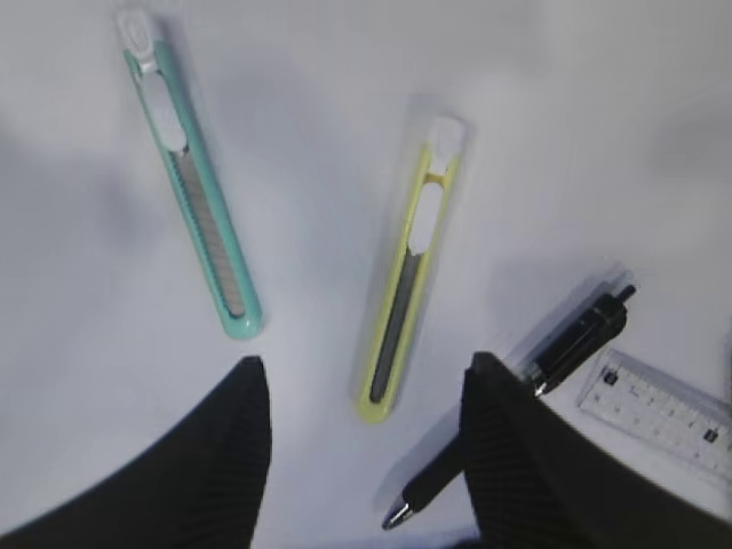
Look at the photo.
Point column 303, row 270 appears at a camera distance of 23.3 cm.
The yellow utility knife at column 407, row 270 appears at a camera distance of 22.6 cm.
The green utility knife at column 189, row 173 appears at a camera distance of 21.7 cm.
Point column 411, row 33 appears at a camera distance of 21.9 cm.
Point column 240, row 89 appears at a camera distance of 21.9 cm.
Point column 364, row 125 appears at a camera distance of 22.4 cm.
